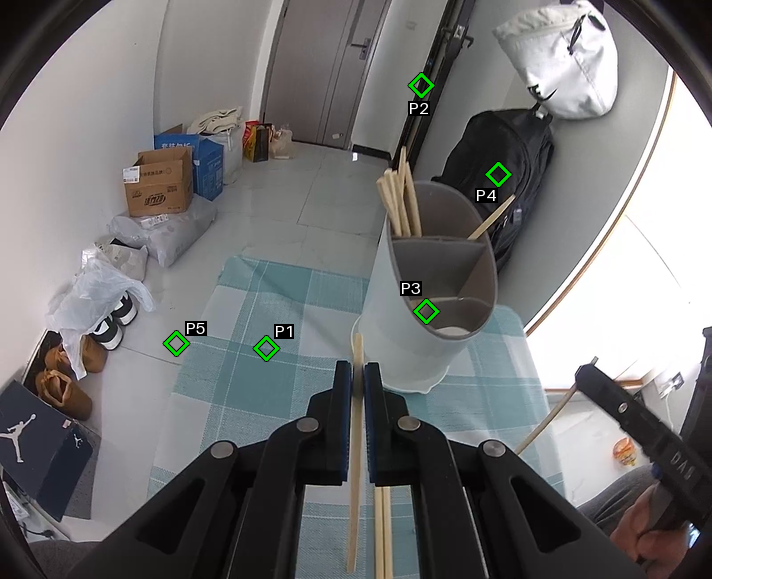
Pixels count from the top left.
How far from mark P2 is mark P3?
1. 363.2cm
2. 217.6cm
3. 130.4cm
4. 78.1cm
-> 2
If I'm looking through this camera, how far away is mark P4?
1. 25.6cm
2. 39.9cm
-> 2
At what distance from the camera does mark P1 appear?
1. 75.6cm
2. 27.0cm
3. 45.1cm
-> 2
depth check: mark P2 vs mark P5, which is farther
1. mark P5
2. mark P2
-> 2
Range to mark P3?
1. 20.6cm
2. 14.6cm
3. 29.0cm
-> 1
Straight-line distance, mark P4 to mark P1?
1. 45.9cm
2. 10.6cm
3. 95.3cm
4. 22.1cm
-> 1
